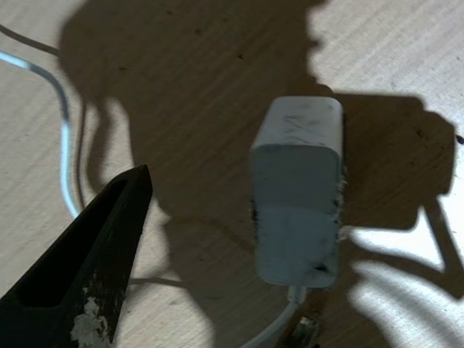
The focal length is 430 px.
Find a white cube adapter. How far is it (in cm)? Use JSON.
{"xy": [296, 173], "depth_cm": 12.1}
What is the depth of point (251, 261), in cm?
19.0
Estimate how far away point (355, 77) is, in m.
0.17
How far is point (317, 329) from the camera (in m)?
0.19
